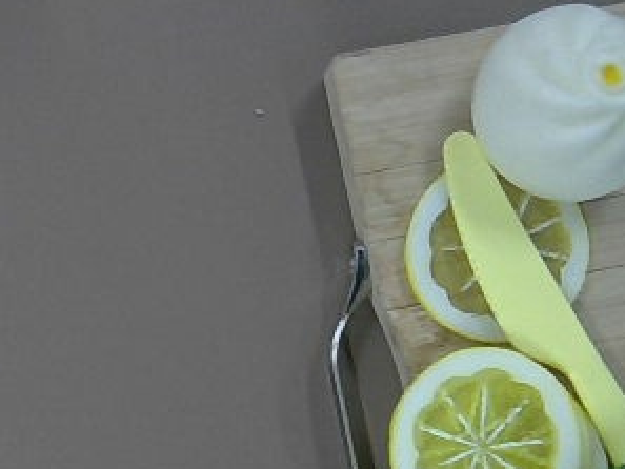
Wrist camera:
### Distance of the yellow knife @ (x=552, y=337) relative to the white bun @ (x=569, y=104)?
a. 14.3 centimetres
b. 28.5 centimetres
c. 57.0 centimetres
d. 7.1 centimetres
d.

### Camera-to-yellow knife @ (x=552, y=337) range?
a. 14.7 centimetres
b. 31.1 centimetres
b.

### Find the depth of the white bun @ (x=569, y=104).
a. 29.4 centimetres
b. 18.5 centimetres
a.

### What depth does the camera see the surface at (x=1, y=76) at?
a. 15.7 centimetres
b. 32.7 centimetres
b.

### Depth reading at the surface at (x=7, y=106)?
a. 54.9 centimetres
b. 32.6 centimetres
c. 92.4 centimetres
b.

